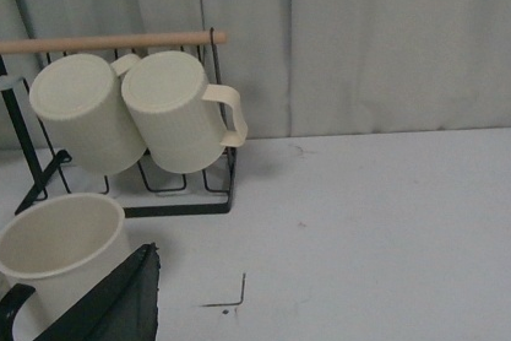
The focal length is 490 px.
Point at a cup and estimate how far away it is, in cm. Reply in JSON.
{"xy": [59, 248], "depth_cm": 41.0}
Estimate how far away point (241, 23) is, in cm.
54.4
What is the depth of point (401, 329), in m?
0.391
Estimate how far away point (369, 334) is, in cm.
38.8
